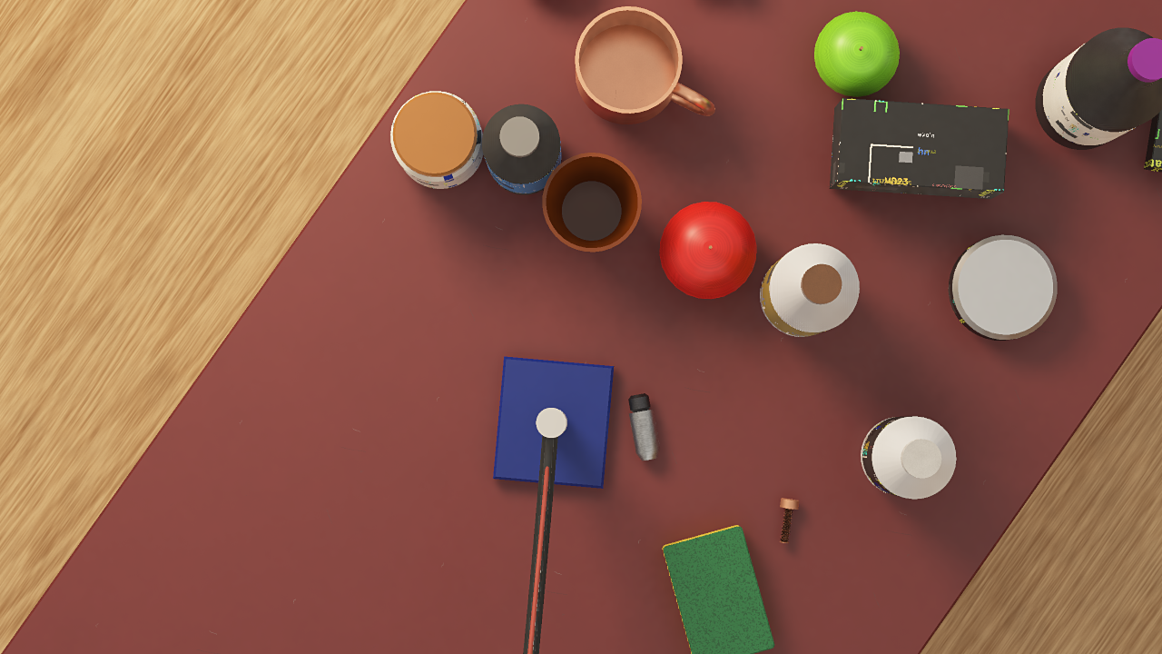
the sponge at (718,593) depth value (feet): 7.7
the jar at (438,140) distance from lens (feet): 7.5
the spot at (923,141) distance to camera (feet): 7.6
the bottle at (1102,89) depth estimate (feet): 7.2
measured depth of the spot at (1013,528) (feet): 9.9
the spot at (1137,128) distance from lens (feet): 7.9
the spot at (1062,80) distance from lens (feet): 7.4
